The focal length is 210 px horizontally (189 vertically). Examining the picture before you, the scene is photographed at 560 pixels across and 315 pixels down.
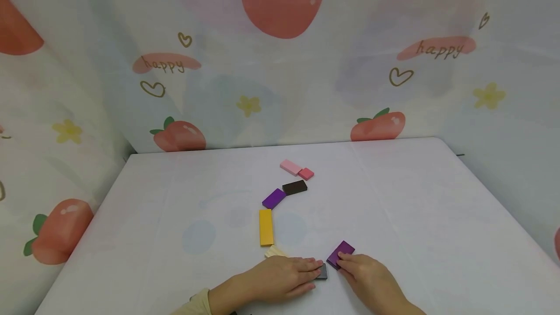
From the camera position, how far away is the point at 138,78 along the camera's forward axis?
51.0cm

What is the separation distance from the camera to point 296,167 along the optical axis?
0.599 meters

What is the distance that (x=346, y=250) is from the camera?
1.429ft

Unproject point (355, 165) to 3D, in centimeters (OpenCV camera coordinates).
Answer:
(24.6, 2.5, 60.4)

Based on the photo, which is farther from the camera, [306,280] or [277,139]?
[277,139]

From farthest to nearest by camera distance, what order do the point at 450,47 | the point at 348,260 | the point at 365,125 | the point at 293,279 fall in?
the point at 365,125
the point at 450,47
the point at 348,260
the point at 293,279

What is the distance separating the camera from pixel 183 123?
632mm

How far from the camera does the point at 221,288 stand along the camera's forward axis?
1.123 ft

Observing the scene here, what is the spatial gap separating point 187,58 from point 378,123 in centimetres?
54.1

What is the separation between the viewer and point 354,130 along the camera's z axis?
645 millimetres

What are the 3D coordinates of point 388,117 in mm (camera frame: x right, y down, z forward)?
(342, -129, 607)

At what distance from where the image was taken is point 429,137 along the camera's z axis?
25.94 inches

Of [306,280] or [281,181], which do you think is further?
[281,181]

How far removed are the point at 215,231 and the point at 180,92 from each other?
1.296 ft

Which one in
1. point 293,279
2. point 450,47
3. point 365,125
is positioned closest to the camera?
point 293,279

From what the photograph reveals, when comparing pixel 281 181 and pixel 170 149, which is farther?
pixel 170 149

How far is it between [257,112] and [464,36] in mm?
474

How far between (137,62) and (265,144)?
1.307ft

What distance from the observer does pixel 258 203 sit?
531 mm

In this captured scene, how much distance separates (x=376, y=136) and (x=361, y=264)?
0.455 meters

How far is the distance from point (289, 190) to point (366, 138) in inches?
12.78

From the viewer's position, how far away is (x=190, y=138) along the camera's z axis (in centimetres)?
66.8

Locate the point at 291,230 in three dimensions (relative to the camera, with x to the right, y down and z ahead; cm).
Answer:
(4.8, 18.1, 47.6)
